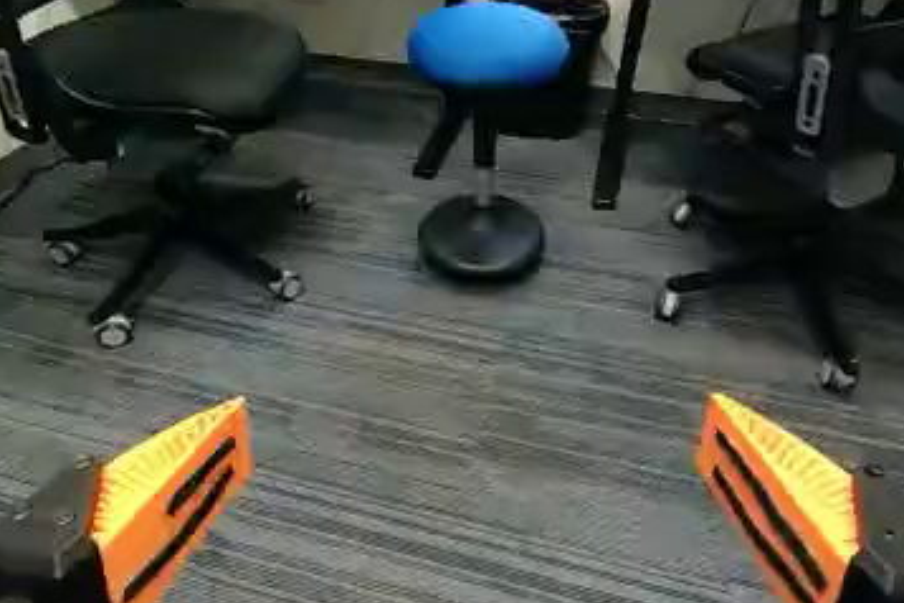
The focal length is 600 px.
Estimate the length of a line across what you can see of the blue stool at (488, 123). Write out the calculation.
True size ≈ 59.7 cm
Edges: (488, 3), (488, 279)
Size in pixels = 279 − 3 = 276 px
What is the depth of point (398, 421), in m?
1.190
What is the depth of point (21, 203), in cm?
173.9
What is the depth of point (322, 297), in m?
1.461
